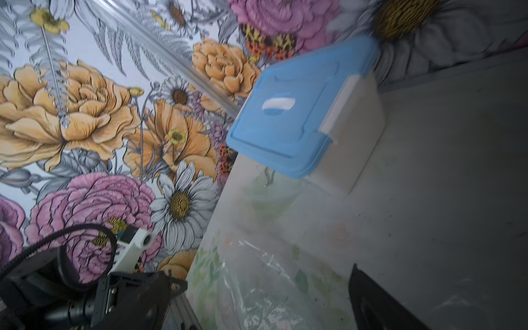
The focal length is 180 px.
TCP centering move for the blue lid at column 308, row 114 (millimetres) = right 82 / up 29
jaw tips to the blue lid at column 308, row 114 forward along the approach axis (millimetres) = 263
